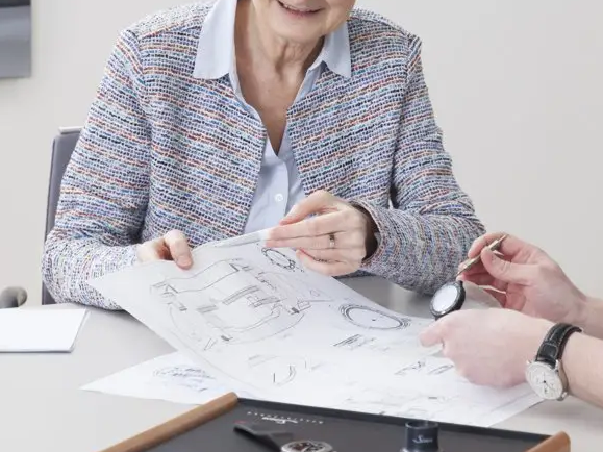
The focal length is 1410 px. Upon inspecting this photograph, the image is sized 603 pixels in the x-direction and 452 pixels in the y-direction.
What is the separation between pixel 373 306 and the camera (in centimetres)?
201

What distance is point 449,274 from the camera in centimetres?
219

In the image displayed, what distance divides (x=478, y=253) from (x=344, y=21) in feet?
2.04

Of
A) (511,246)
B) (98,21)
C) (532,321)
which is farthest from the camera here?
(98,21)

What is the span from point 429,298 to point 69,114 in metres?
1.74

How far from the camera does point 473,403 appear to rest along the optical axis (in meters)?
1.60

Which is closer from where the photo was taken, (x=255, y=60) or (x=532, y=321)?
(x=532, y=321)

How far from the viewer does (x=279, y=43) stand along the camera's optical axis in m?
2.38

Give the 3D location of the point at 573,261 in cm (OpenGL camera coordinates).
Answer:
(87, -12, -447)

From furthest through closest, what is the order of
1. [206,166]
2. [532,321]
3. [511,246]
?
1. [206,166]
2. [511,246]
3. [532,321]

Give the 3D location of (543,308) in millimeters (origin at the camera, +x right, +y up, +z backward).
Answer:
(320, -110, -1861)

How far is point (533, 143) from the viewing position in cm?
432

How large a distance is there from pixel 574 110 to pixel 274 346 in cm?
279

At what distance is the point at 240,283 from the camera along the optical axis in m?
1.92

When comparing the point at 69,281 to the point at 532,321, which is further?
the point at 69,281

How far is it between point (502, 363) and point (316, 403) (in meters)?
0.22

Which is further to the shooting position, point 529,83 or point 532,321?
point 529,83

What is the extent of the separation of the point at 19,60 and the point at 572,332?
7.42 feet

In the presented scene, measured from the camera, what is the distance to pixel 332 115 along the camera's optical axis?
2.38 m

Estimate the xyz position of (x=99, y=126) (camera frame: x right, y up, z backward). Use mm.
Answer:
(-322, 159, -2275)

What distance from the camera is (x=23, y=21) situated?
3.53m

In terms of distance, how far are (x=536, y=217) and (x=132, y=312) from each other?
273cm

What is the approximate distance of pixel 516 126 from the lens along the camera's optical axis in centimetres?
429
